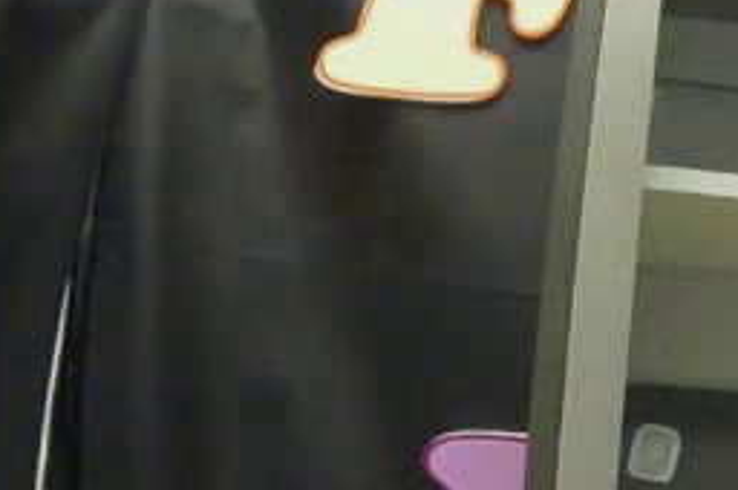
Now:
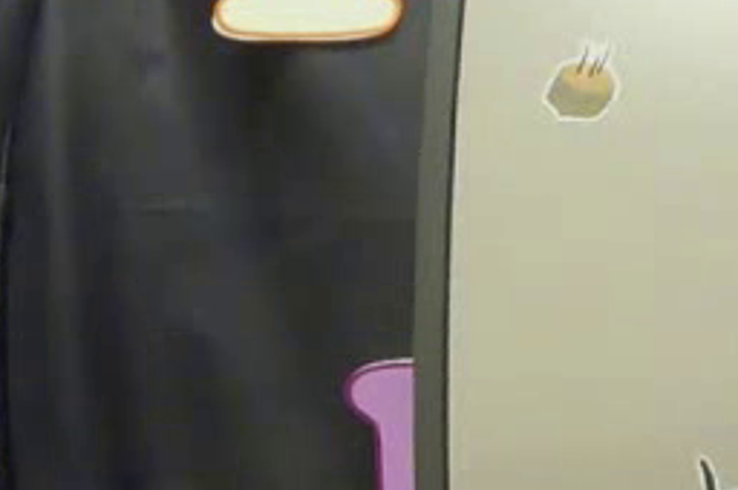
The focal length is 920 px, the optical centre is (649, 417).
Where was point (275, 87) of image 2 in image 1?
[375, 143]
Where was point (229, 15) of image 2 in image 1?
[331, 65]
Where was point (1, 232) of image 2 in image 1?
[85, 266]
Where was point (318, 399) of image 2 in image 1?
[394, 461]
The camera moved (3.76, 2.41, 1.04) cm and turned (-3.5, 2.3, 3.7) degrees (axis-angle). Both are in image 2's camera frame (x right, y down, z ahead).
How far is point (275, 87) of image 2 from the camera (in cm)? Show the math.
In image 1: (375, 143)
Lens distortion: too large to triangulate
Estimated depth ≈ 73.5 cm
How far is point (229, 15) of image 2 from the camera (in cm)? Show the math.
In image 1: (331, 65)
Lens distortion: too large to triangulate
Estimated depth ≈ 69.9 cm
